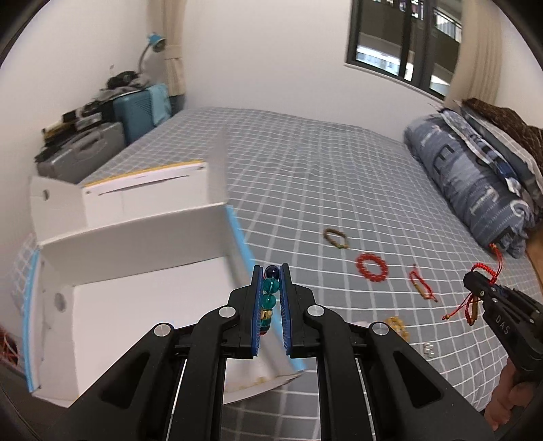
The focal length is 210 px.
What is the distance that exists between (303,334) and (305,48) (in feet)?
4.151

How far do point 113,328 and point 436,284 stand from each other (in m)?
0.635

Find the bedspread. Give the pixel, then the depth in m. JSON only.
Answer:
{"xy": [339, 176], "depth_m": 0.702}

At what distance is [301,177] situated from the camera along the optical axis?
0.662 m

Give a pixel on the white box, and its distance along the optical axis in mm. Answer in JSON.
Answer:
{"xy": [143, 305], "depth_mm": 265}

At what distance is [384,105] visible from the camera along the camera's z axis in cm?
94.2

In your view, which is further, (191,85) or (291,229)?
(191,85)

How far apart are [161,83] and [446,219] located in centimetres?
156.9

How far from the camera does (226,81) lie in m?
1.013

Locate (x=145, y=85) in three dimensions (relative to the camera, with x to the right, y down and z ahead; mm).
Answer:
(-682, -752, 810)

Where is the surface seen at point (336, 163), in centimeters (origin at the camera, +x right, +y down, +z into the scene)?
(26.8, -24.1, 79.0)

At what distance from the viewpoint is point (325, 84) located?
0.948 metres

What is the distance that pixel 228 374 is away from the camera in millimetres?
220

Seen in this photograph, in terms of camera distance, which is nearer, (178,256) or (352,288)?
(178,256)

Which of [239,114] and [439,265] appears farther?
[239,114]

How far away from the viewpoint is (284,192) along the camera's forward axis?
0.577m

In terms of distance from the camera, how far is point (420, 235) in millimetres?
483

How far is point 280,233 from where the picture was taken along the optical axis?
0.438 metres

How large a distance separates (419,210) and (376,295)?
0.467 meters
